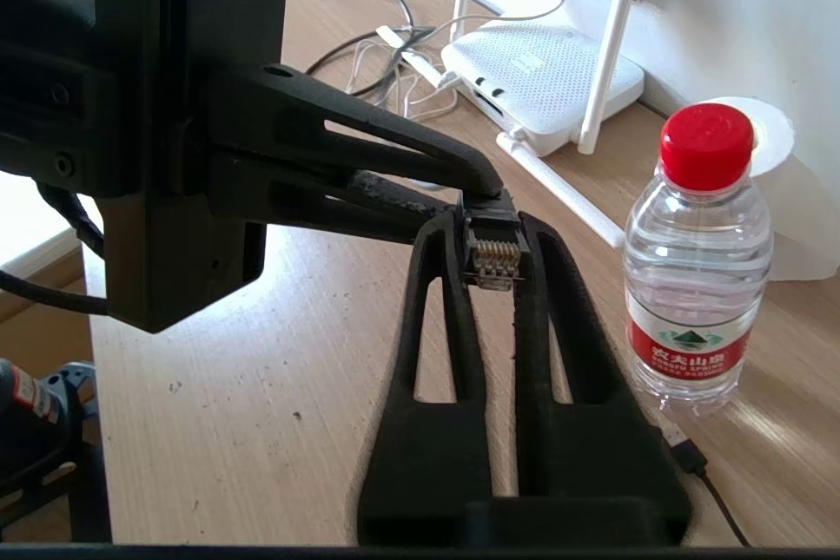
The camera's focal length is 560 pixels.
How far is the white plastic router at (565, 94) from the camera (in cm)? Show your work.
Physical size ≈ 16.3 cm
Edges: (463, 93), (639, 95)
Size in the image = √((639 − 463)² + (95 − 93)²) = 176 px
Depth = focal length × physical size / size in the image = 560 × 16.3 / 176 = 51.9 cm
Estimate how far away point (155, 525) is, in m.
0.393
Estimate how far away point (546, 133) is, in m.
0.463
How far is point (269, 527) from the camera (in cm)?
36.8
